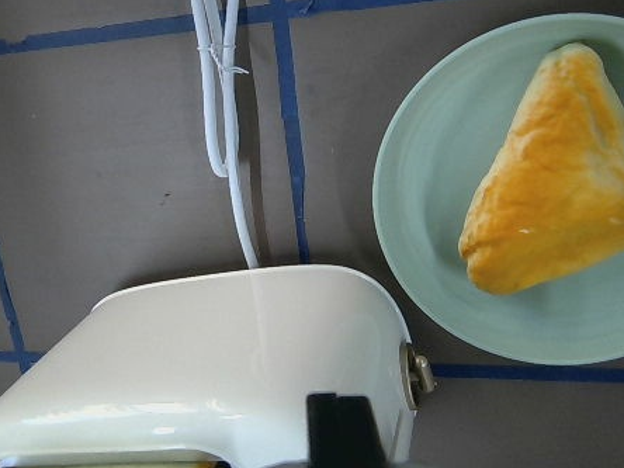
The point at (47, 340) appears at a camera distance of 51.0cm.
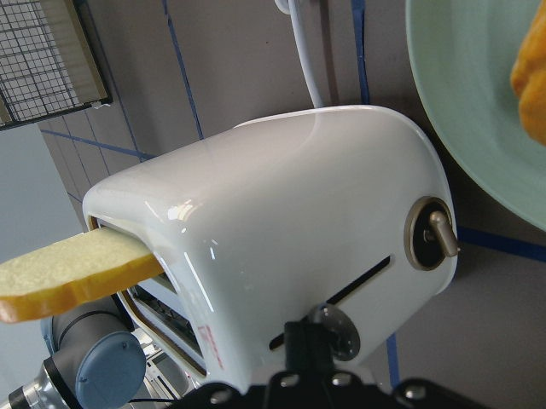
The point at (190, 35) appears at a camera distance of 39.1cm.
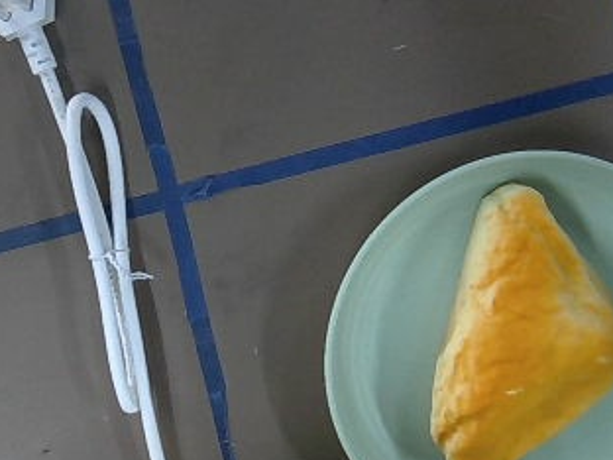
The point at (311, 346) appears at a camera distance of 46.6cm.
